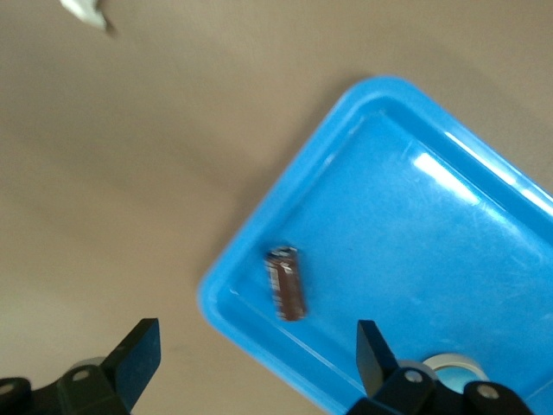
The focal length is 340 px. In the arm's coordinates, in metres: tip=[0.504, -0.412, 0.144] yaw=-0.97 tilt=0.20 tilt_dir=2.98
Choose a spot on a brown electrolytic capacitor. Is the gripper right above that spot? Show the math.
Brown electrolytic capacitor: pixel (285, 282)
Spot straight below the gripper: (288, 247)
Offset right in the picture ≈ 0.000 m
Offset up in the picture ≈ -0.024 m
Picture right, in the arm's axes = (cos(yaw), sin(yaw)) = (cos(-0.97), sin(-0.97)) = (0.565, -0.825)
Picture up, in the arm's axes = (-sin(yaw), cos(yaw)) = (0.825, 0.565)
Move = offset right × picture right + offset up × picture up = 0.000 × (0.565, -0.825) + (-0.024) × (0.825, 0.565) = (-0.020, -0.014) m
Target = tip + move = (0.504, -0.412) + (-0.020, -0.014) = (0.484, -0.426) m
Distance to move = √((-0.020)² + (-0.014)²) = 0.024 m
Lined up (within 0.02 m)? 0.024 ≥ 0.02, so no
